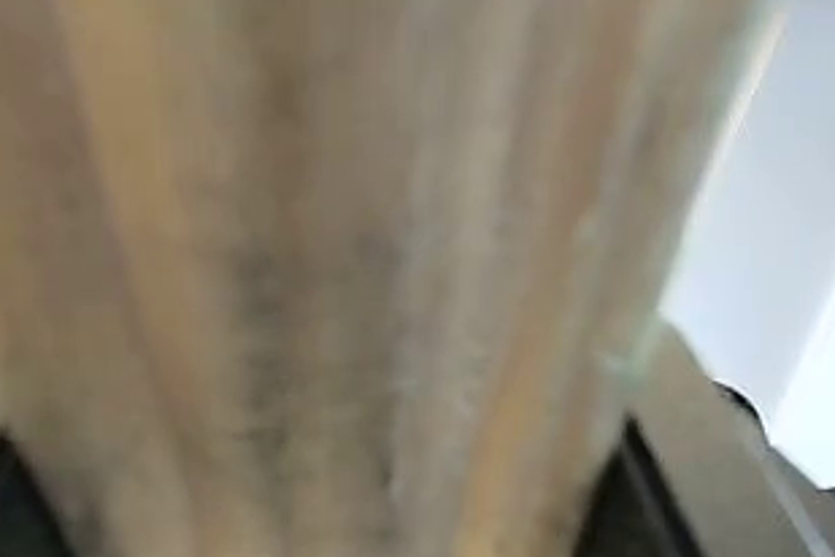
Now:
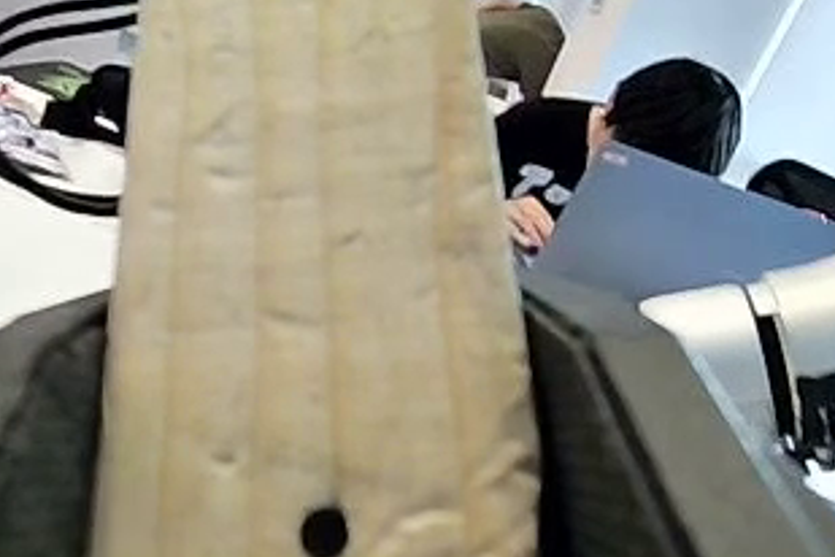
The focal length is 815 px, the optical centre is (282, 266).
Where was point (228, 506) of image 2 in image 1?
out of view
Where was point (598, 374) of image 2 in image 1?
on the gripper
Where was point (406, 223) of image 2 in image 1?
out of view
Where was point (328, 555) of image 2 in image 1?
out of view
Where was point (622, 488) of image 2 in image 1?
on the gripper
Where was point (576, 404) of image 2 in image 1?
on the gripper
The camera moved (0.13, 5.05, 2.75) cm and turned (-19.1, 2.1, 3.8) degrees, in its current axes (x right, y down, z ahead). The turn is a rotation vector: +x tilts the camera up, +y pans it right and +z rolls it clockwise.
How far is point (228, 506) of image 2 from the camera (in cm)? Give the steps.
Match in image 1: out of view, so can't triangulate
Depth: about 7.1 cm
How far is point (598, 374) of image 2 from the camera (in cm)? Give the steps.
Match in image 1: it moves with the camera, so can't triangulate
Depth: about 6.5 cm
